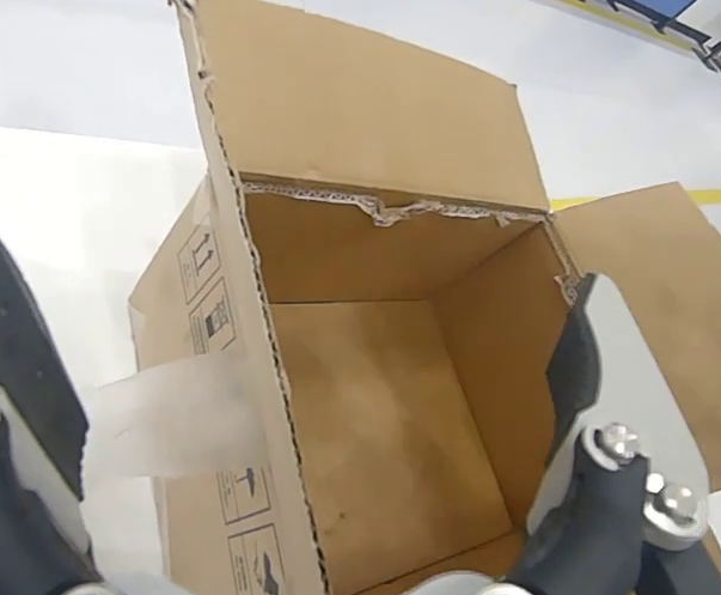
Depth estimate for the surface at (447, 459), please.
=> 508 mm.
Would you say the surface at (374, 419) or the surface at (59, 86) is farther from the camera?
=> The surface at (59, 86).
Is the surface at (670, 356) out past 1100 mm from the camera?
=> No.
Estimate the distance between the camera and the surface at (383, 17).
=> 2179 mm.
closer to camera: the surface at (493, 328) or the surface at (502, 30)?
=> The surface at (493, 328).
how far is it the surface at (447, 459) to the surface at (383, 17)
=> 2078 mm.
